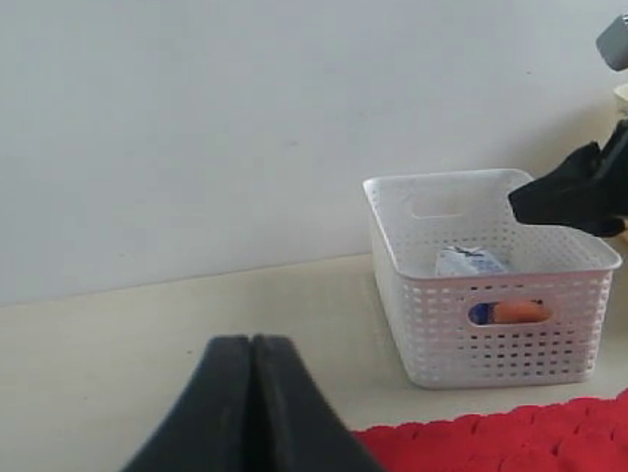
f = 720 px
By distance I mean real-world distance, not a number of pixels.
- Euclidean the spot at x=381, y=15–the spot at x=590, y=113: 8.0 in.
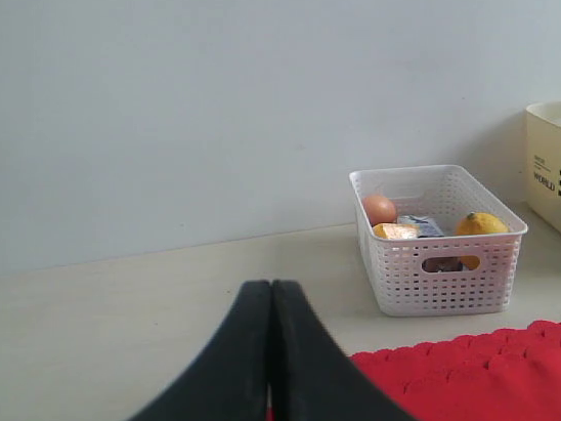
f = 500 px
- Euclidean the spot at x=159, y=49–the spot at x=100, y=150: 5.2 in.
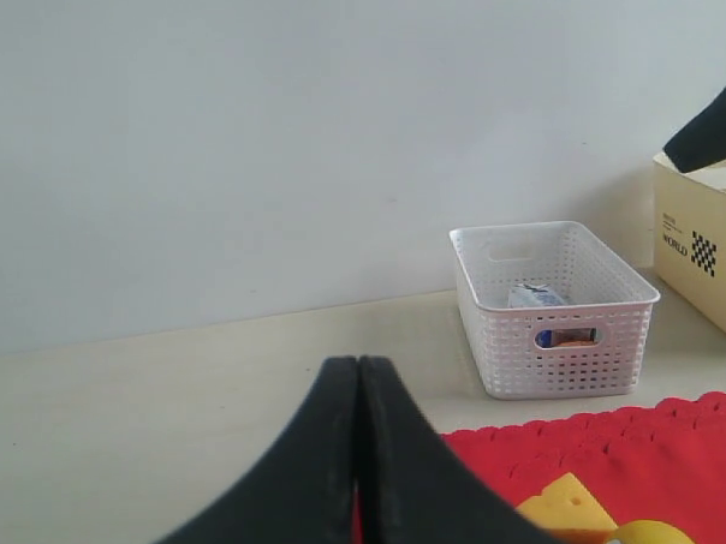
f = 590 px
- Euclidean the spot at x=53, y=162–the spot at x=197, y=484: 13.0 in.
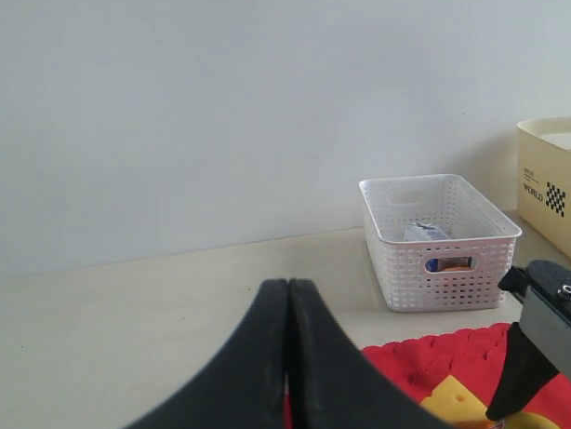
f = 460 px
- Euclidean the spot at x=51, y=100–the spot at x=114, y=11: 5.1 in.
